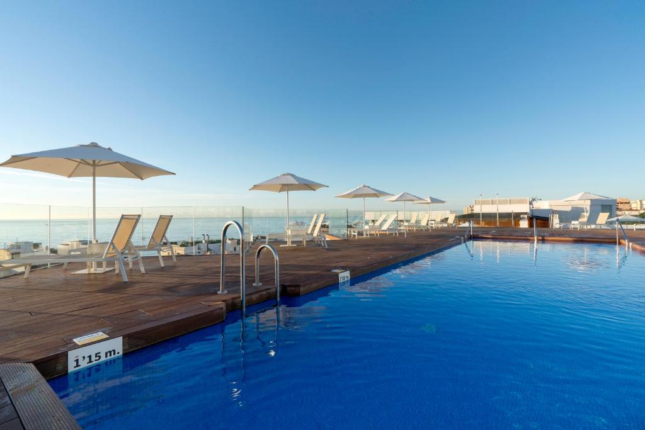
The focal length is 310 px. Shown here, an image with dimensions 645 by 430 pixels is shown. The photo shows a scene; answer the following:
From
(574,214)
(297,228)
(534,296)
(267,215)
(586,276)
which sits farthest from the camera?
(574,214)

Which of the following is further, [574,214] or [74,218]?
[574,214]

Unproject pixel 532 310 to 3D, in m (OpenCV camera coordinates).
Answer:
(2.47, 1.12, 3.59)

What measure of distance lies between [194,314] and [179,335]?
0.72 ft

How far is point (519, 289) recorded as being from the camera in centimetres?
459

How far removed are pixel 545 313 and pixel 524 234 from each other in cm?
1160

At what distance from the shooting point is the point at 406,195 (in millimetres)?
16203

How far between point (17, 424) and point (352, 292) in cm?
365

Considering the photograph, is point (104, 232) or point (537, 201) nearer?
point (104, 232)

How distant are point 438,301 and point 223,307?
2.67 metres

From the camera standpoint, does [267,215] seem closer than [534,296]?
No

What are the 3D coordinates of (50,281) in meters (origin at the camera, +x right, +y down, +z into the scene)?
(-3.83, 0.93, 4.30)

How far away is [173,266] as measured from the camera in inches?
219

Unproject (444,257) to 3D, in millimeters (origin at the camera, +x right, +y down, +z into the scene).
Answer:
(3183, 1119, 7977)

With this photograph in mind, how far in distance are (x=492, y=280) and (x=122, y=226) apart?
594 cm

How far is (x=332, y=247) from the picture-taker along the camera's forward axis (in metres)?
9.05

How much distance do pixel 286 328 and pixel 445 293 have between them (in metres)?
2.53

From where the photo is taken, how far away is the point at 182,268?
5.34m

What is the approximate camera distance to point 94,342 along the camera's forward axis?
217cm

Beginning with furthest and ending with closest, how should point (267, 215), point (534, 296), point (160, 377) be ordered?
point (267, 215) → point (534, 296) → point (160, 377)

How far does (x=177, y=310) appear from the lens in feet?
9.61

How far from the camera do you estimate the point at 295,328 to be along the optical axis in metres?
3.09

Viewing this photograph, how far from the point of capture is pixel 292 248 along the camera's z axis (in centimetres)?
883
